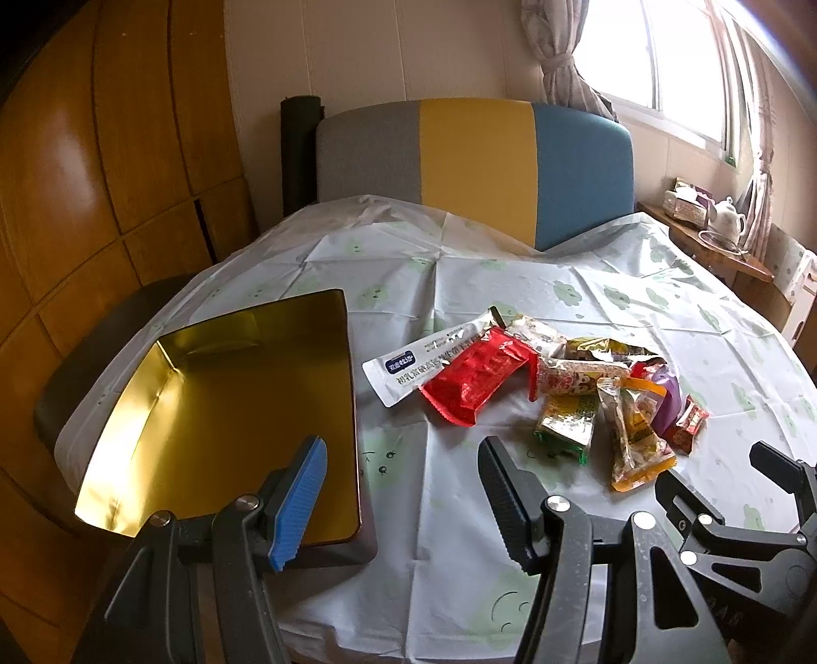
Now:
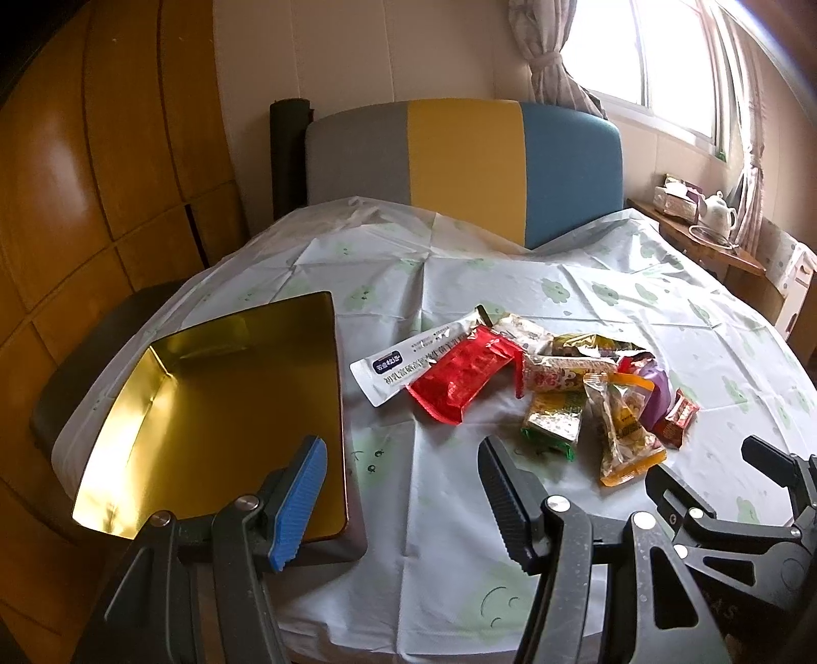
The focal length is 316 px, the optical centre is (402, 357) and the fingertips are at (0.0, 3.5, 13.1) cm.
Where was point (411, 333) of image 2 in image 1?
[424, 333]
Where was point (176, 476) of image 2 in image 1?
[181, 474]
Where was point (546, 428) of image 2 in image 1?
[559, 432]
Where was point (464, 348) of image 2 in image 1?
[477, 349]
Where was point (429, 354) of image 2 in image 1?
[442, 354]
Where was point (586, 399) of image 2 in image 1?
[600, 403]
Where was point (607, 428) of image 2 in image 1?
[620, 433]
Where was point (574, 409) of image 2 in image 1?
[587, 414]
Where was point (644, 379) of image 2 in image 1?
[656, 384]
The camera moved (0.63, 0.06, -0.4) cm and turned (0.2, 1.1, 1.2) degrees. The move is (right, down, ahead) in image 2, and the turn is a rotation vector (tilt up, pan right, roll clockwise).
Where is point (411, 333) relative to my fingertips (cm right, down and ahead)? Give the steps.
Same point in image 1: (424, 333)
Lens distortion: small
With the camera's turn undone = (424, 333) rotated by (-0.2, -1.1, -1.2) degrees = (417, 334)
Parallax in x = 417 - 411 = 6 px, too small to triangulate
Depth by eye ≈ 36.0 cm
Right of the camera = (x - centre x) × depth / focal length = (411 - 402) × 36.0 / 316 = 1.0 cm
Down from the camera = (y - centre y) × depth / focal length = (333 - 357) × 36.0 / 316 = -2.7 cm
Offset = (right, down, depth) - fingertips = (1.0, -2.7, 36.0) - (0.0, 3.5, 13.1) = (1.0, -6.2, 22.9) cm
If I closed now, would that point be between the fingertips? no
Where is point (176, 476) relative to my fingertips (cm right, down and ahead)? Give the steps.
Same point in image 1: (181, 474)
Lens distortion: too large to triangulate
Depth by eye ≈ 23.2 cm
Right of the camera ≈ -22.0 cm
Down from the camera ≈ 11.7 cm
Offset = (right, down, depth) - fingertips = (-22.0, 11.7, 23.2) - (0.0, 3.5, 13.1) = (-22.0, 8.2, 10.1) cm
If I closed now, would that point be between the fingertips? no
